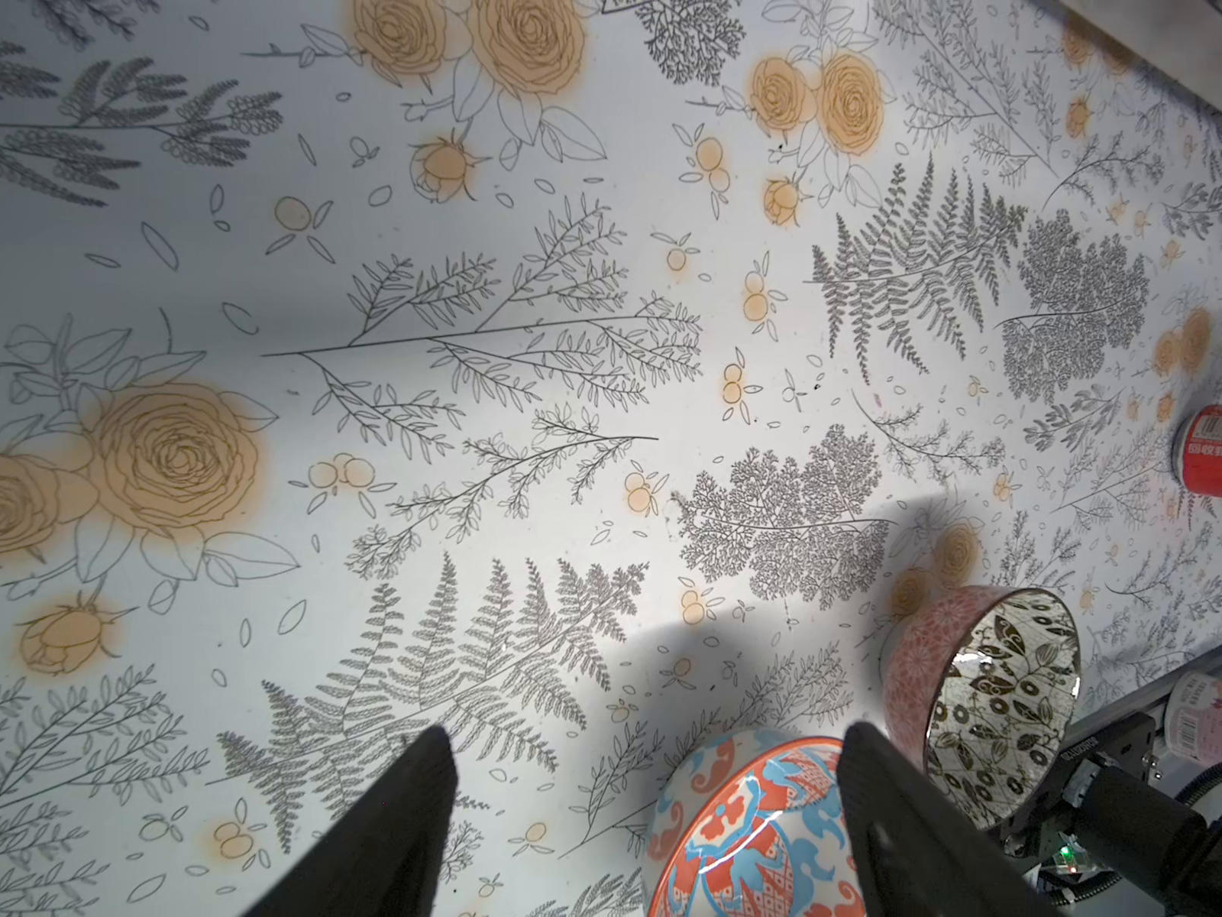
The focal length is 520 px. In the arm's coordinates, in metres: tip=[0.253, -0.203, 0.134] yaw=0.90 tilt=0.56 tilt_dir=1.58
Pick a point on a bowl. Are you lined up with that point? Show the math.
Bowl: pixel (748, 848)
Spot straight below the gripper: (509, 558)
Error right in the picture ≈ 0.110 m
Error up in the picture ≈ -0.153 m
Picture right, in the arm's axes = (cos(yaw), sin(yaw)) = (cos(0.90), sin(0.90)) = (0.622, 0.783)
Picture up, in the arm's axes = (-sin(yaw), cos(yaw)) = (-0.783, 0.622)
Move = error right × picture right + error up × picture up = 0.110 × (0.622, 0.783) + (-0.153) × (-0.783, 0.622) = (0.188, -0.009) m
New position = tip + move = (0.253, -0.203) + (0.188, -0.009) = (0.441, -0.212) m
Length of the move = √(0.188² + (-0.009)²) = 0.188 m
Lined up (within 0.02 m)? 0.188 ≥ 0.02, so no
